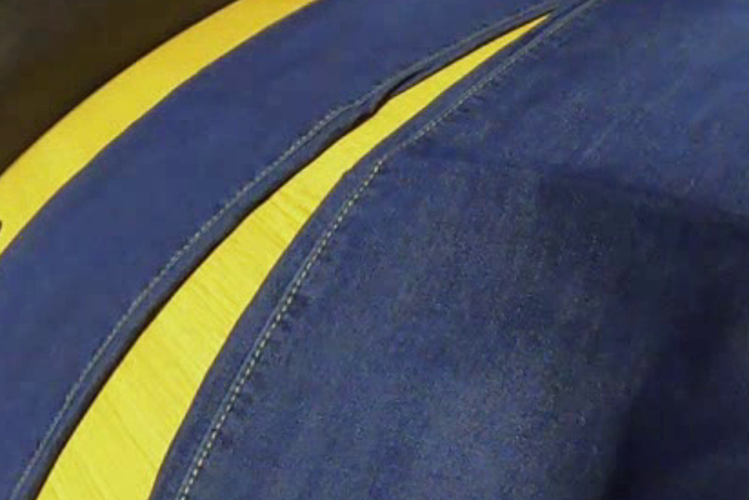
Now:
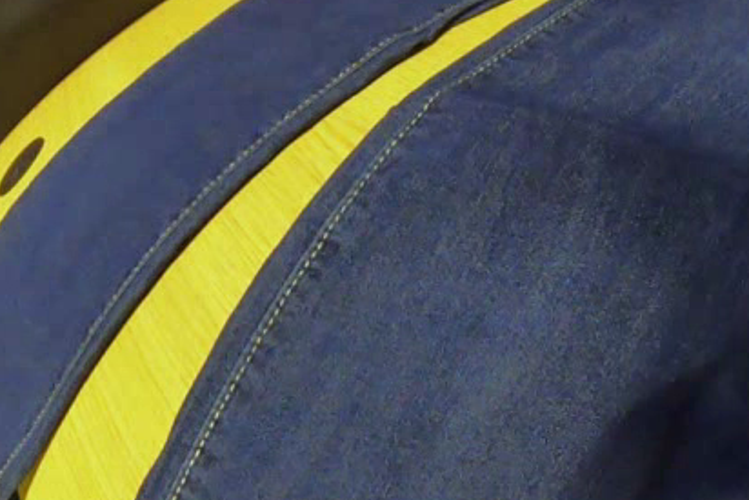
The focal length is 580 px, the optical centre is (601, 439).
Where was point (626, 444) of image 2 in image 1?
[586, 443]
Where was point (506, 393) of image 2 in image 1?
[471, 410]
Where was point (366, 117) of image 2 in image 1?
[320, 184]
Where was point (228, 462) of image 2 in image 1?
out of view
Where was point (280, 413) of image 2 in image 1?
[260, 452]
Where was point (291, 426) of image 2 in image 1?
[271, 462]
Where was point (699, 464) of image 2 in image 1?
[655, 454]
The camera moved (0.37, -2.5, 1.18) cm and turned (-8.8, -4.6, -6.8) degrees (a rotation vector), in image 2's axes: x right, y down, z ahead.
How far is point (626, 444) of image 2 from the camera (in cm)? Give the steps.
Same point in image 1: (586, 443)
Lens distortion: small
With the camera's turn undone = (586, 443) rotated by (8.8, 4.6, 6.8) degrees = (638, 354)
Disparity in y = 354 - 444 = -90 px
Pixels from centre = 354 - 439 = -85 px
Depth = (focal length * move down - pixels from centre * move ahead) / disparity = (580 * (-2.5) - (-85) * 1.18) / (-90) = (-1450 - (-100.3)) / (-90) = -1349.7 / (-90) = 15.0 cm
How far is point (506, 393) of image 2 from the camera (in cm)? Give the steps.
Same point in image 1: (471, 410)
Lens distortion: small
With the camera's turn undone = (471, 410) rotated by (8.8, 4.6, 6.8) degrees = (527, 308)
Disparity in y = 308 - 393 = -85 px
Pixels from centre = 308 - 439 = -131 px
Depth = (focal length * move down - pixels from centre * move ahead) / disparity = (580 * (-2.5) - (-131) * 1.18) / (-85) = (-1450 - (-154.58)) / (-85) = -1295.42 / (-85) = 15.2 cm
